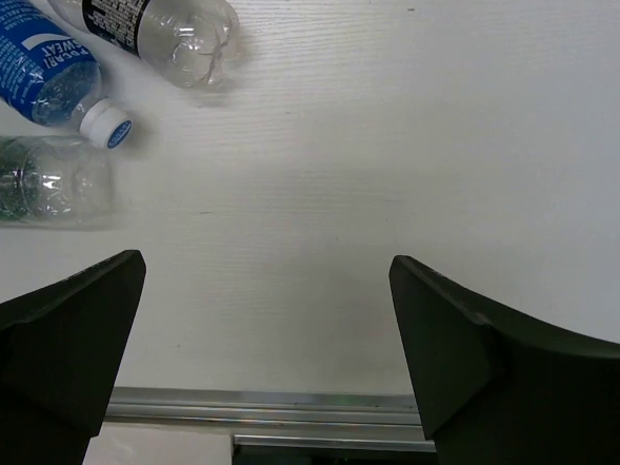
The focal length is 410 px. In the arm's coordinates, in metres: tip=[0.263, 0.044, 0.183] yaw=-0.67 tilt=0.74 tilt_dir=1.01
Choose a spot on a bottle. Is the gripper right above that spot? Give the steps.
Bottle: at (1, 38)
Where the gripper would land: (297, 205)
Gap right in the picture ≈ -0.181 m
Gap up in the picture ≈ 0.109 m
Picture right, in the arm's axes = (cos(yaw), sin(yaw)) = (cos(-0.67), sin(-0.67)) = (0.784, -0.621)
Picture up, in the arm's axes = (-sin(yaw), cos(yaw)) = (0.621, 0.784)
Move = gap right · picture right + gap up · picture up = -0.181 · (0.784, -0.621) + 0.109 · (0.621, 0.784) = (-0.074, 0.198) m
Goal = tip + move = (0.263, 0.044) + (-0.074, 0.198) = (0.189, 0.242) m
Length of the move = √((-0.074)² + 0.198²) = 0.211 m
Lined up (within 0.02 m)? 0.211 ≥ 0.02, so no
